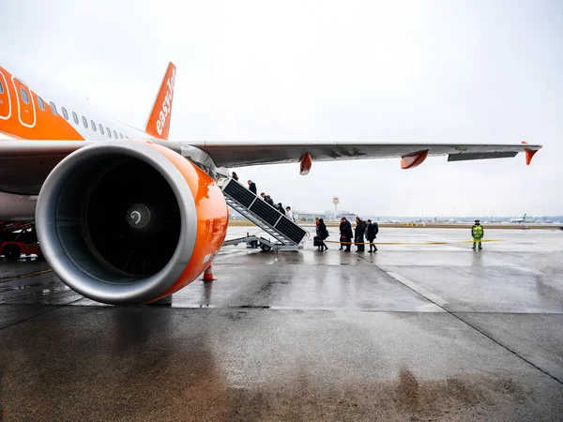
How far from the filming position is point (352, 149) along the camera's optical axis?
20.1ft

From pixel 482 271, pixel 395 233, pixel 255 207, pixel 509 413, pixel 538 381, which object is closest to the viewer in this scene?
pixel 509 413

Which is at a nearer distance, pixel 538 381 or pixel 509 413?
pixel 509 413

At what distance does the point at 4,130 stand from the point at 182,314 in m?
3.00

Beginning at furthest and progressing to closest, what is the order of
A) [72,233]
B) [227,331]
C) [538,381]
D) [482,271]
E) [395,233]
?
1. [395,233]
2. [482,271]
3. [227,331]
4. [72,233]
5. [538,381]

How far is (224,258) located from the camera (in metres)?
11.0

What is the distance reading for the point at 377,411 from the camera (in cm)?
216

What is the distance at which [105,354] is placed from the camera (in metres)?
3.07

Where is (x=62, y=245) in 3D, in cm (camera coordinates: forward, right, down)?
(286, -195, 30)

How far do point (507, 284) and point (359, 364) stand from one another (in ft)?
17.2

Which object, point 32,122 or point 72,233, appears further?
point 32,122

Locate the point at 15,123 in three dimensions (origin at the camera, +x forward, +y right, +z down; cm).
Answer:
(379, -313, -103)

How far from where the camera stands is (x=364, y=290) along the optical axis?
5.92 m

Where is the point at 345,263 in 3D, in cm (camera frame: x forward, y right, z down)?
(972, 194, 157)

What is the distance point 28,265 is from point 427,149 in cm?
1105

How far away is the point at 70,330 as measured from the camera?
372 centimetres

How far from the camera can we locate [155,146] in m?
2.69

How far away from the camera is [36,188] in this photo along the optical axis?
4.35m

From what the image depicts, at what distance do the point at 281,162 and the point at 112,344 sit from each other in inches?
185

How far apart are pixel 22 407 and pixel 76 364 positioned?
2.25 ft

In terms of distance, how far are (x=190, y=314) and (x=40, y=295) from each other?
308cm

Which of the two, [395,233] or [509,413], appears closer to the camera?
[509,413]

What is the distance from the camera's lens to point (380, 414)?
212 centimetres
